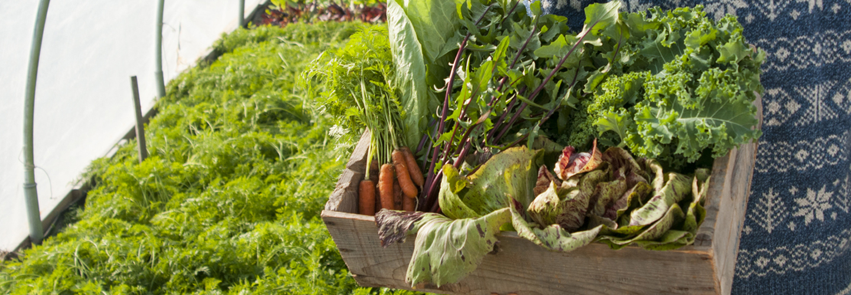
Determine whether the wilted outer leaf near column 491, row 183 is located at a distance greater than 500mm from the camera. Yes.
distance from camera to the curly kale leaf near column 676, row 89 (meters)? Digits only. 0.785
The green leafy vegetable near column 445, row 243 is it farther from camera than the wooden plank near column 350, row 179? No.
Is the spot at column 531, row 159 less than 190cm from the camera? Yes.
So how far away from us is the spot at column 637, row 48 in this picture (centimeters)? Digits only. 85.9
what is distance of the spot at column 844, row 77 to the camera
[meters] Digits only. 0.909
